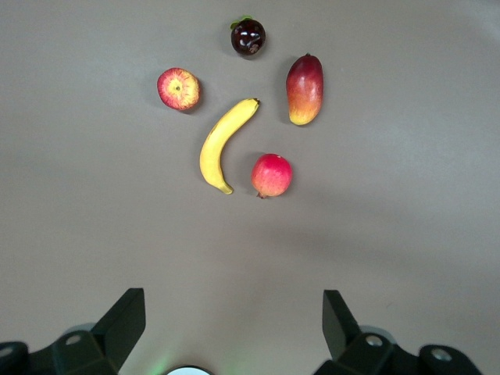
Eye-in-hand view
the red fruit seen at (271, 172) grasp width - 2.9 in.
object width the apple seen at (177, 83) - 2.8 in.
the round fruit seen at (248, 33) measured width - 2.3 in.
